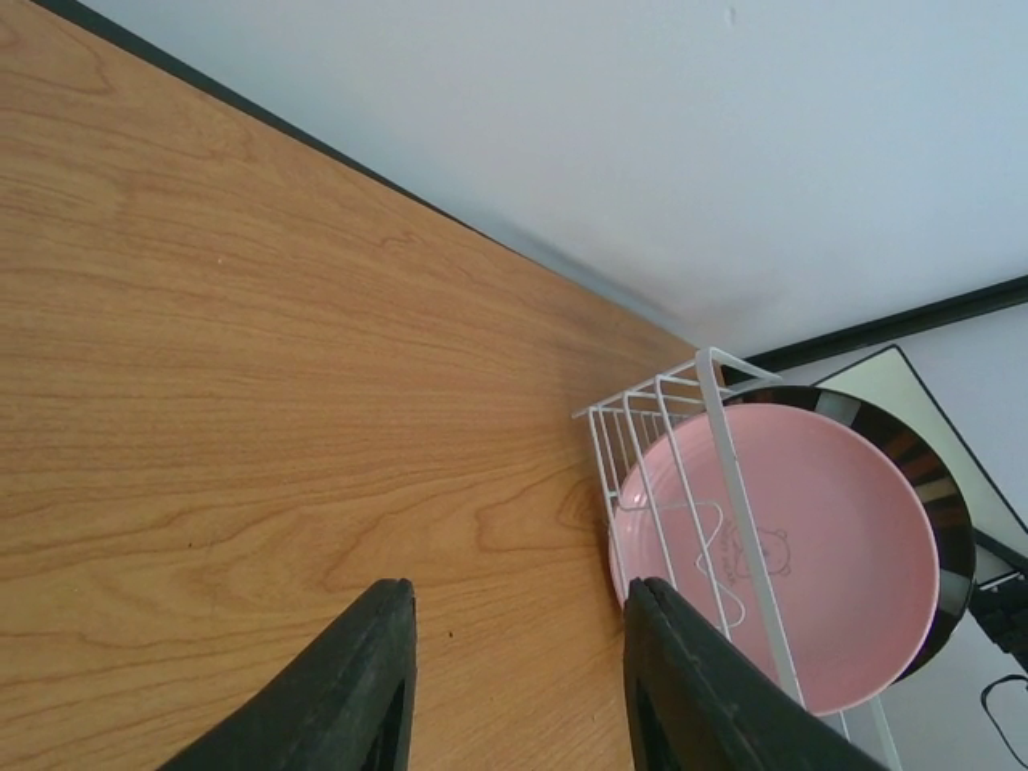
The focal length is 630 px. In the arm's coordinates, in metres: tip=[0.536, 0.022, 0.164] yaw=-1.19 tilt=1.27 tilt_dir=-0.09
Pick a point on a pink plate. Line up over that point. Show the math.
Pink plate: at (847, 545)
Going straight down, the gripper lands at: (62, 691)
Error right in the image ≈ 0.365 m
Error up in the image ≈ 0.115 m
Image right, in the arm's axes = (cos(yaw), sin(yaw)) = (cos(-1.19), sin(-1.19)) = (0.372, -0.928)
Image up, in the arm's axes = (-sin(yaw), cos(yaw)) = (0.928, 0.372)
Move = error right × image right + error up × image up = 0.365 × (0.372, -0.928) + 0.115 × (0.928, 0.372) = (0.242, -0.296) m
Target = tip + move = (0.536, 0.022) + (0.242, -0.296) = (0.778, -0.274) m
Length of the move = √(0.242² + (-0.296)²) = 0.382 m
Lined up already (within 0.02 m)? 0.382 ≥ 0.02, so no
